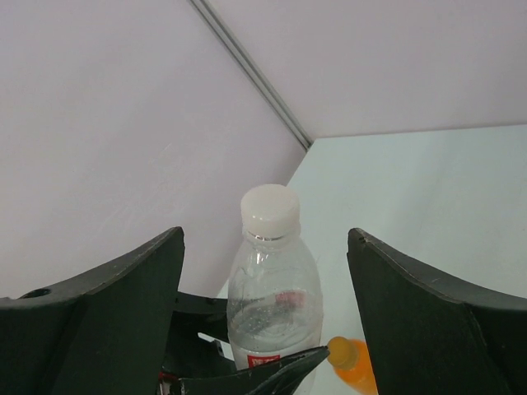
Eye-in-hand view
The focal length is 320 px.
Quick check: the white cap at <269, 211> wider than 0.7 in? Yes.
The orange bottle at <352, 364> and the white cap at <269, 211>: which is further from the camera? The orange bottle.
